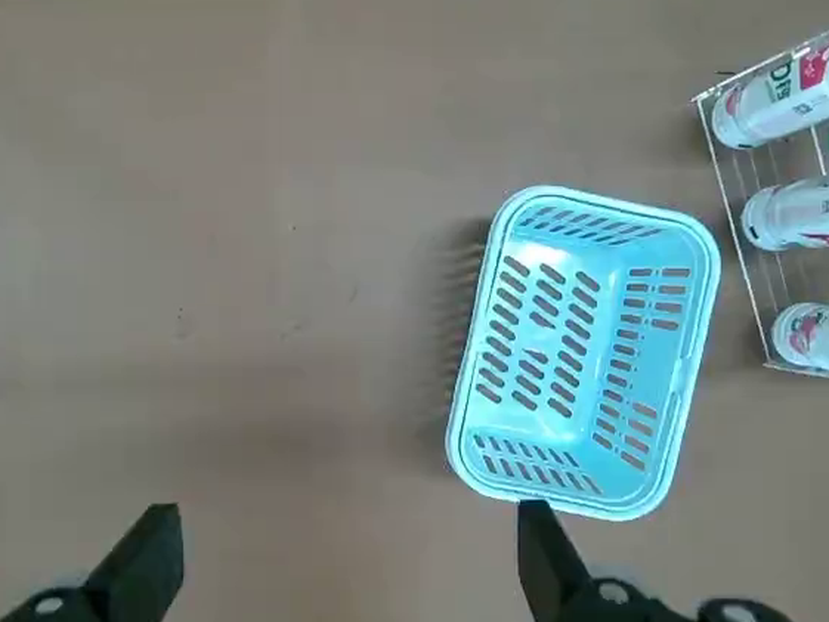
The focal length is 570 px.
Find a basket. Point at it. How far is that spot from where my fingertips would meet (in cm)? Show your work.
Where the fingertips would meet: pixel (354, 505), depth ≈ 15.6 cm
Basket: pixel (596, 294), depth ≈ 63.4 cm
Ahead = object depth - fingertip depth = 63.4 - 15.6 = 47.8 cm
Right of the fingertips ≈ 24.2 cm
Down from the fingertips ≈ -6.6 cm
Straight-line distance = √(ahead² + right² + down²) = √(47.8² + 24.2² + (-6.6)²) = 54.0 cm
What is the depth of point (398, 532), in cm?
64.6
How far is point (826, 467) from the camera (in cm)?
64.5
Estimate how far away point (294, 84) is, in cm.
61.8
